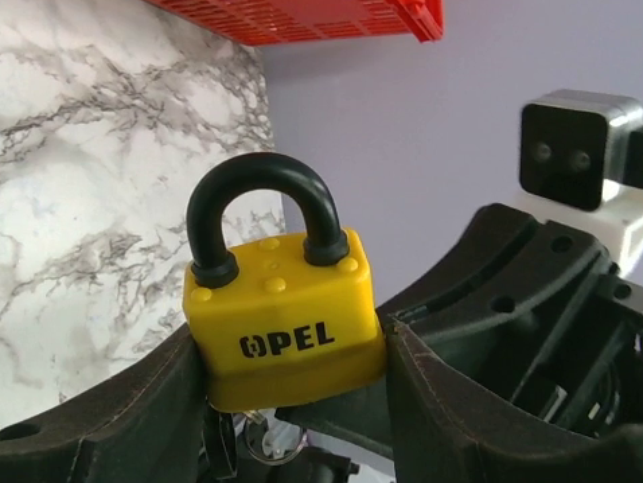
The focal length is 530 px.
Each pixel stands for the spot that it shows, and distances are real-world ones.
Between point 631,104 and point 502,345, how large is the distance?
105mm

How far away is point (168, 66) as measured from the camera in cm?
53.2

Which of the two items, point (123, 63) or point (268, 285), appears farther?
point (123, 63)

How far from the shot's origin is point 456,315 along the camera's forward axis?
0.17 metres

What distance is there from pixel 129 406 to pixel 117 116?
0.42m

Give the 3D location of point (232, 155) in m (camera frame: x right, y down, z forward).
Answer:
(-0.106, -0.102, 0.632)

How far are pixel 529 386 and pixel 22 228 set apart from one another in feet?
1.12

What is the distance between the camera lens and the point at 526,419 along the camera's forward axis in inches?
3.14

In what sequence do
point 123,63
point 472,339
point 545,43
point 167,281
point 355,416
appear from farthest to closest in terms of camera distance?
point 545,43
point 167,281
point 123,63
point 472,339
point 355,416

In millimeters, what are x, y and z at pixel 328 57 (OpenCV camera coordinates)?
(10, -249, 727)

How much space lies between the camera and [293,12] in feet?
1.74

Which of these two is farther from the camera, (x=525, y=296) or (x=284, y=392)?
(x=525, y=296)

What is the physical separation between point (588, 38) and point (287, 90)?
0.38m

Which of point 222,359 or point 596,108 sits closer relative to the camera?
point 222,359

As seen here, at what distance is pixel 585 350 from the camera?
0.624 feet

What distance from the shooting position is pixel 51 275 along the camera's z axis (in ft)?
1.27

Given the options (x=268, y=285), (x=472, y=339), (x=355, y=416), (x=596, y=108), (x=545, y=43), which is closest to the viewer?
(x=268, y=285)

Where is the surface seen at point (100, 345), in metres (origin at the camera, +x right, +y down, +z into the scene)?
(-0.181, 0.085, 0.424)

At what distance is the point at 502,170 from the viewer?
0.67 metres

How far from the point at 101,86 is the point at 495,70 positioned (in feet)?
1.49

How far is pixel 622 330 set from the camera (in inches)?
7.31

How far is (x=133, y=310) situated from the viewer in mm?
463

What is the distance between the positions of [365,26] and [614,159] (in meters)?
0.42
